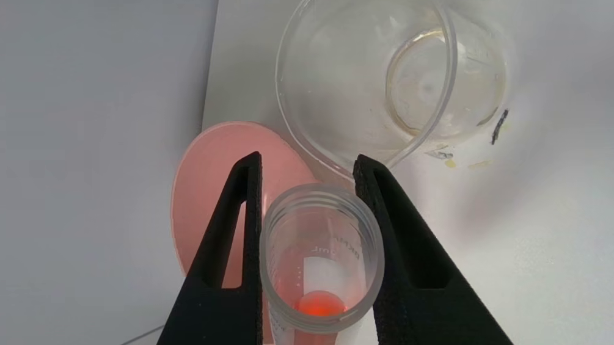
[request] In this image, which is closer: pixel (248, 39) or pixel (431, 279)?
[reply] Between pixel (248, 39) and pixel (431, 279), the one more in the foreground is pixel (431, 279).
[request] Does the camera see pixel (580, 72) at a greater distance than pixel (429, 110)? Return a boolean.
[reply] False
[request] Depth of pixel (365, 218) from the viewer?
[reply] The camera is separated from pixel (365, 218) by 94 millimetres.
